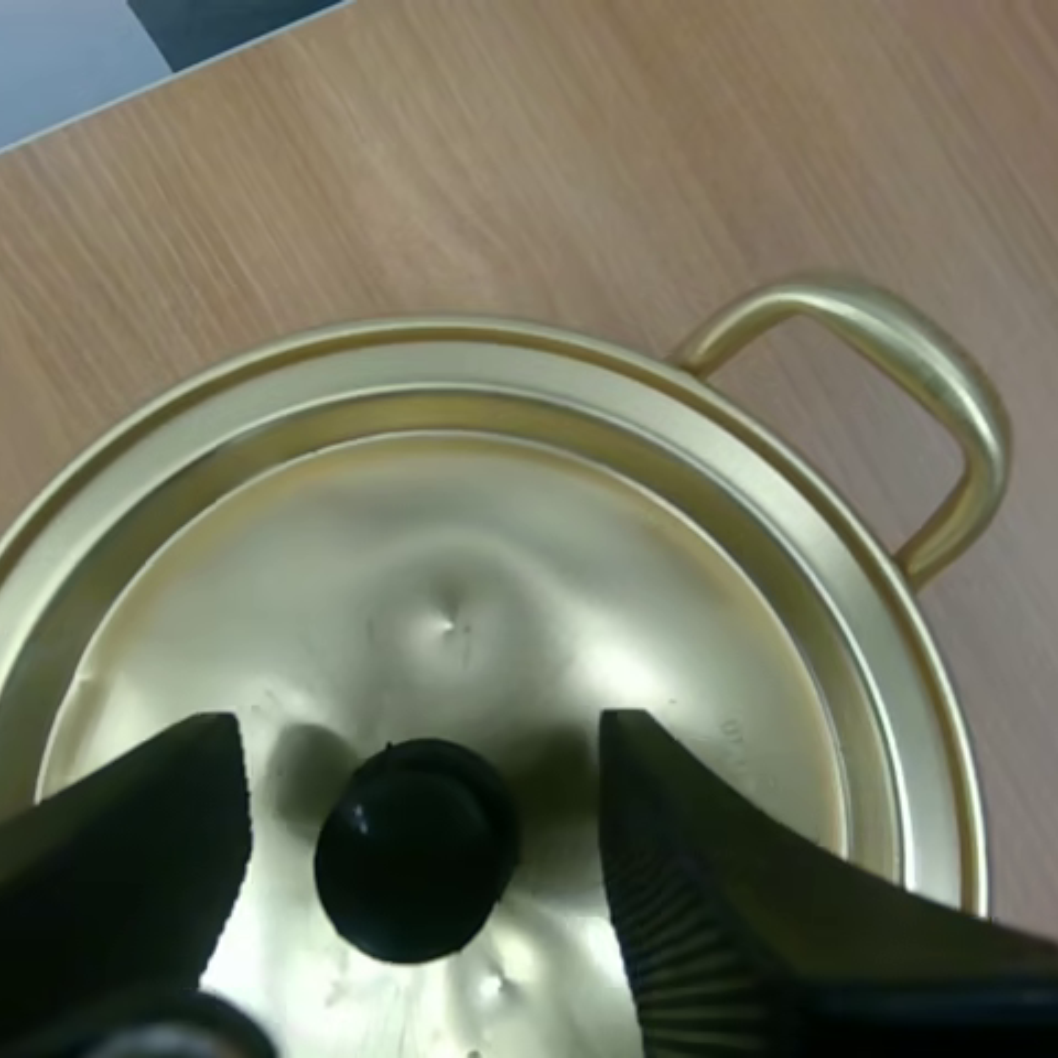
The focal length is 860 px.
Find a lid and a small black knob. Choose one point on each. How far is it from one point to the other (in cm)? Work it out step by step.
Lid: at (477, 534), depth ≈ 14.3 cm
Small black knob: at (417, 847), depth ≈ 11.2 cm
Difference across the image ≈ 4.1 cm
Depth difference = 14.3 - 11.2 = 3.1 cm
Total distance = sqrt(difference across the image^2 + depth difference^2) = sqrt(4.1^2 + 3.1^2) = 5.1 cm
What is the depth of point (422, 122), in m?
0.23
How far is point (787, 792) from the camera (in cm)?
13.9
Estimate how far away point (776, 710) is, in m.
0.14
